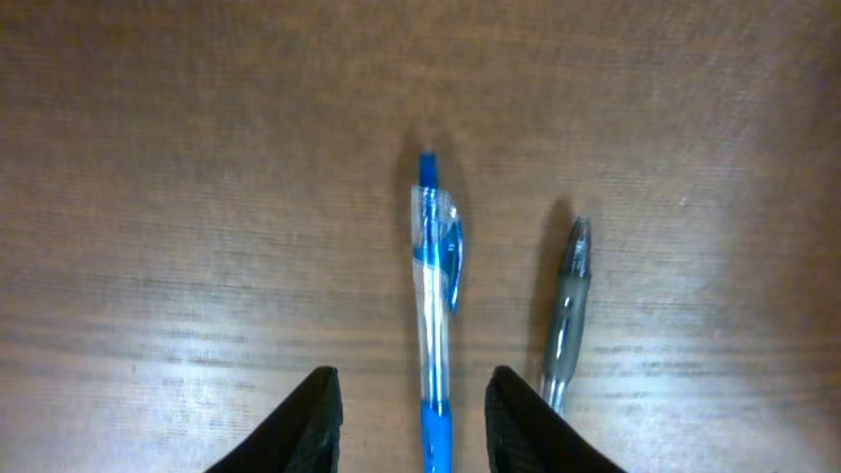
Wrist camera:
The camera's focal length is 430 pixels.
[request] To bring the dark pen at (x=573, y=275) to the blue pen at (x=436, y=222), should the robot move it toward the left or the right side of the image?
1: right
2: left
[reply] 2
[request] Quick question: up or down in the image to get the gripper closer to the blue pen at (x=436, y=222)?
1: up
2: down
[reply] 1
